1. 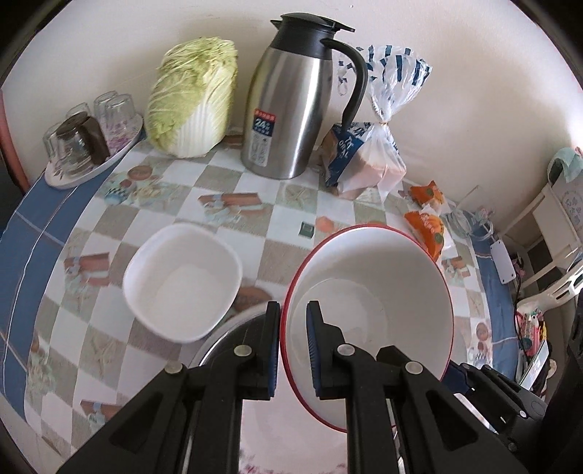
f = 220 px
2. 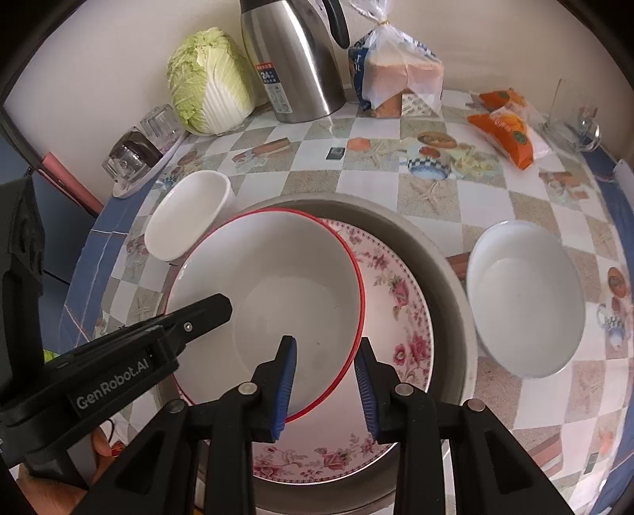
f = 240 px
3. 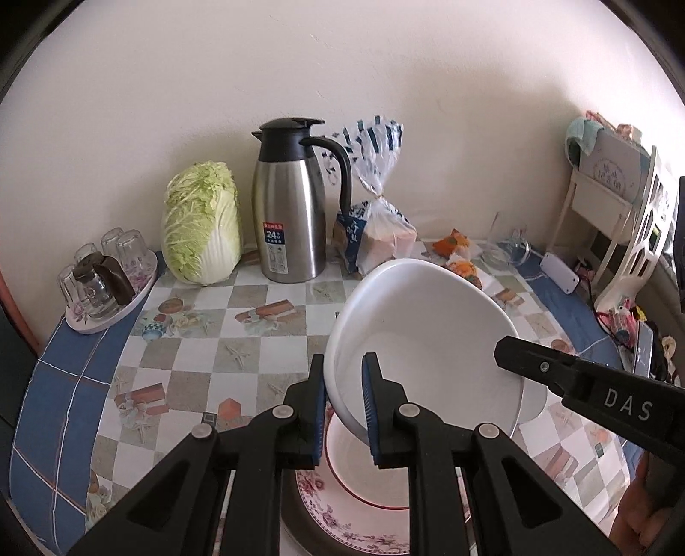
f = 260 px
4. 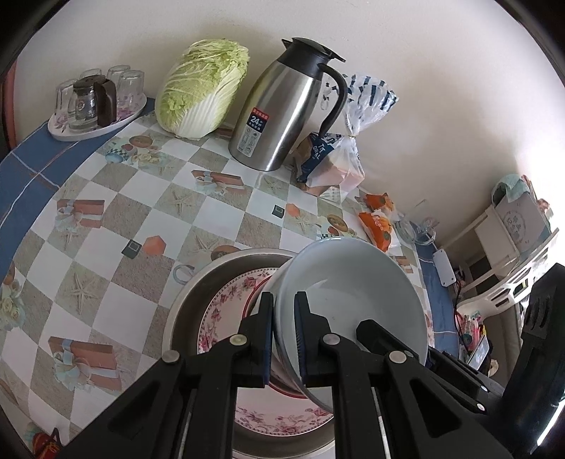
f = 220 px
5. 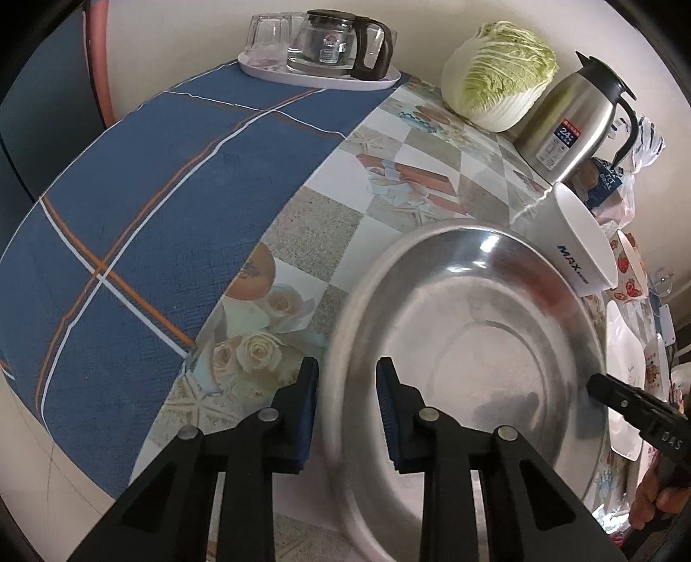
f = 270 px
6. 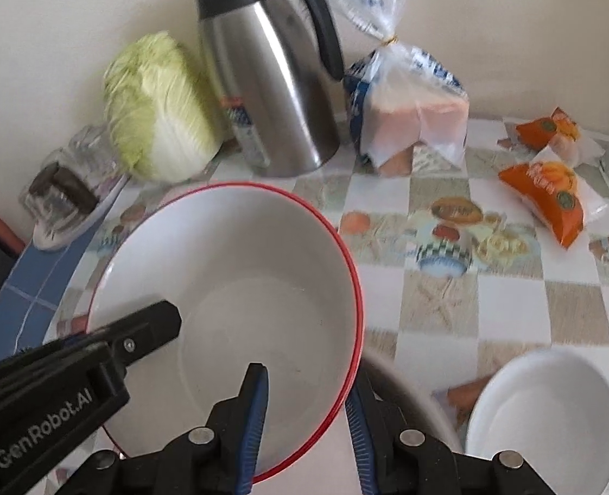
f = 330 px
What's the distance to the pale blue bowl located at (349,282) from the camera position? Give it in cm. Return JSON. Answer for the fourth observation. {"estimate_cm": 15.8}
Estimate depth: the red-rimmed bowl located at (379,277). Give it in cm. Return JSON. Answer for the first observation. {"estimate_cm": 15.3}
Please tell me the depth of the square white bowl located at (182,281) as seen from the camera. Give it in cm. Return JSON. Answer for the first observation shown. {"estimate_cm": 24.4}
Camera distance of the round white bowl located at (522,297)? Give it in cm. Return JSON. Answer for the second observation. {"estimate_cm": 15.4}
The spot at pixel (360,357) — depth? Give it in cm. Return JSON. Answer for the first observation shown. {"estimate_cm": 7.3}
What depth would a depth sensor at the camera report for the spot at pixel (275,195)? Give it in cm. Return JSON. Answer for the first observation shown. {"estimate_cm": 34.6}
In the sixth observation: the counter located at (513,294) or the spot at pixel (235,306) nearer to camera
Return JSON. {"estimate": "spot at pixel (235,306)"}
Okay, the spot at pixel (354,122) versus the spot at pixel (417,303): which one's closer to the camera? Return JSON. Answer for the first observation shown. {"estimate": "spot at pixel (417,303)"}
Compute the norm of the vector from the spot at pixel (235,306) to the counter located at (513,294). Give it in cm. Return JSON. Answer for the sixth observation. {"estimate_cm": 22.8}
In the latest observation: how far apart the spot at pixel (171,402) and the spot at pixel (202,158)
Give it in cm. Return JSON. {"estimate_cm": 35.8}
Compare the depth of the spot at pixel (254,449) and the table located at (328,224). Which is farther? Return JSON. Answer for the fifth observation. {"estimate": "table located at (328,224)"}
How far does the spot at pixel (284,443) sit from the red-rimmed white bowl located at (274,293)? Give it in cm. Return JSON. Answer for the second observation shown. {"estimate_cm": 10.6}
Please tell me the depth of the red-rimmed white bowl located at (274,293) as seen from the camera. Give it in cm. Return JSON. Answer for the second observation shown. {"estimate_cm": 17.1}
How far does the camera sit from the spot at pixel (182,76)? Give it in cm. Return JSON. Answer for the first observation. {"estimate_cm": 20.2}
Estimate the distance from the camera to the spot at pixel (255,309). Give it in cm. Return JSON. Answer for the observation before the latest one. {"estimate_cm": 13.5}
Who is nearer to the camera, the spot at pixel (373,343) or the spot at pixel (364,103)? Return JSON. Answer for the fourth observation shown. {"estimate": "spot at pixel (373,343)"}
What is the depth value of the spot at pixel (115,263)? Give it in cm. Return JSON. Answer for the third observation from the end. {"estimate_cm": 20.7}
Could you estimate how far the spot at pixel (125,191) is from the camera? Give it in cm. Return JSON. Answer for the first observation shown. {"estimate_cm": 28.6}
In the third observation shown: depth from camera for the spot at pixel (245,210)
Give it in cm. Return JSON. {"estimate_cm": 50.0}
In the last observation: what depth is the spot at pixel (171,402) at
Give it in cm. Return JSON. {"estimate_cm": 13.4}
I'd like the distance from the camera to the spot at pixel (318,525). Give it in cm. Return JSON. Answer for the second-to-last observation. {"estimate_cm": 9.2}
